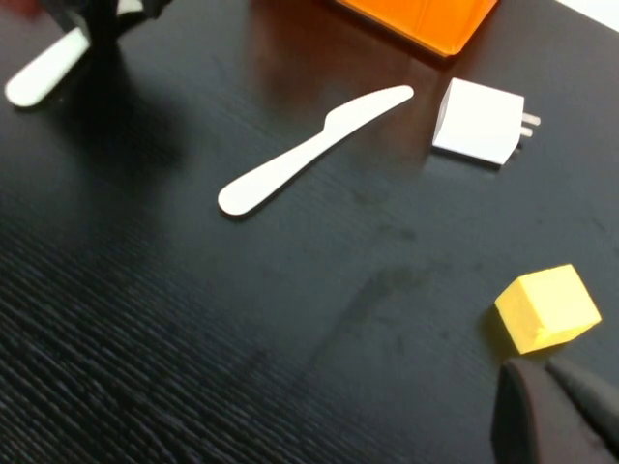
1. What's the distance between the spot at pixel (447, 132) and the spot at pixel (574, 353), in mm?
Somewhere around 161 mm.
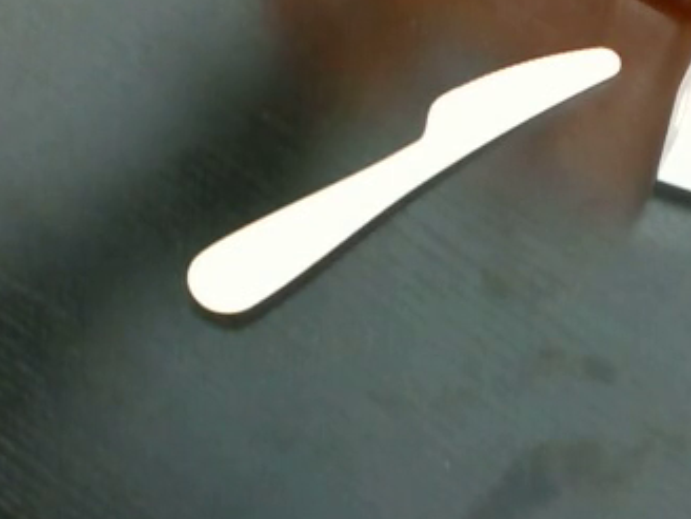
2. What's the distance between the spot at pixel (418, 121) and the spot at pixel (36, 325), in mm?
Somewhere around 138 mm.
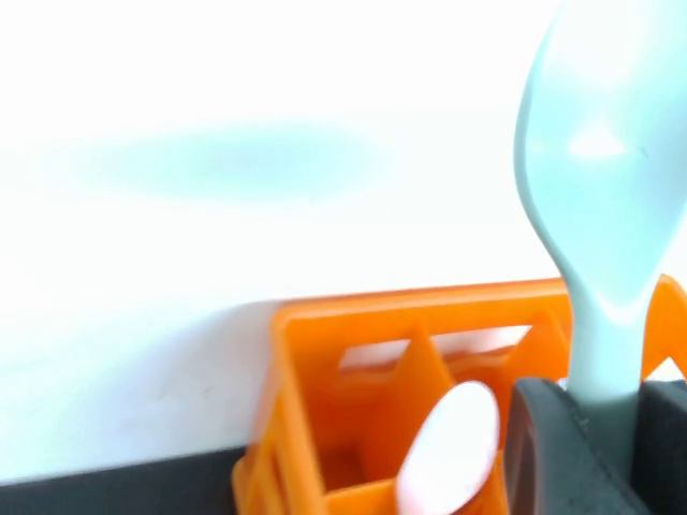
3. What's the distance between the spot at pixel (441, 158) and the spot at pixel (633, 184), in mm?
Somewhere around 154 mm.
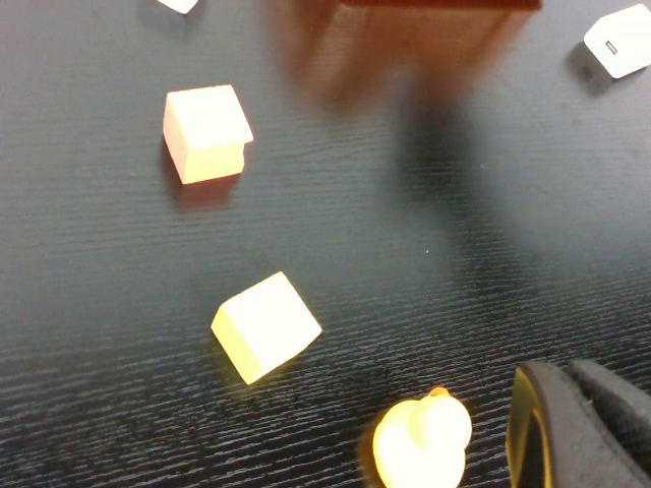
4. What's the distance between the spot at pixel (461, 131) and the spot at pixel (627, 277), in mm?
Somewhere around 153 mm.
